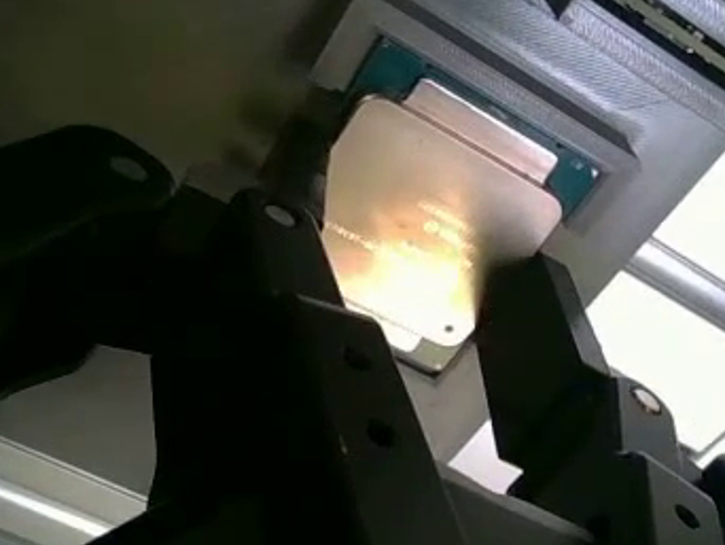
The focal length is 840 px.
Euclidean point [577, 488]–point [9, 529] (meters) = 0.173
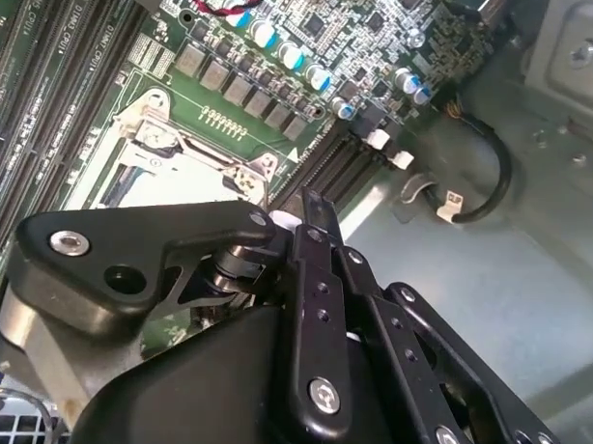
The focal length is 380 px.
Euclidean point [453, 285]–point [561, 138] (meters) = 0.071
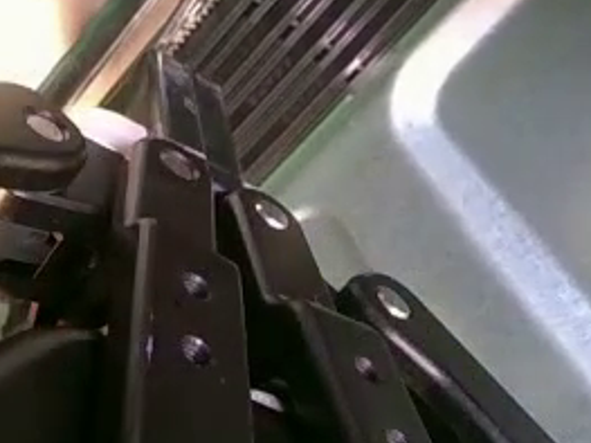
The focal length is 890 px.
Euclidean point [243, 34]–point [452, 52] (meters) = 0.047
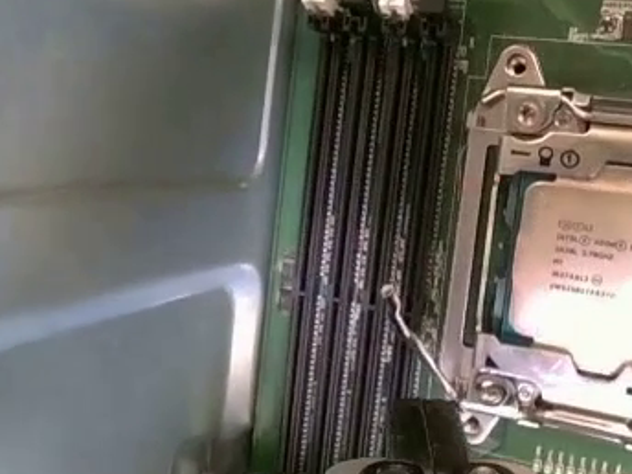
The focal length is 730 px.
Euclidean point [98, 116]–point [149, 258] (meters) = 0.036
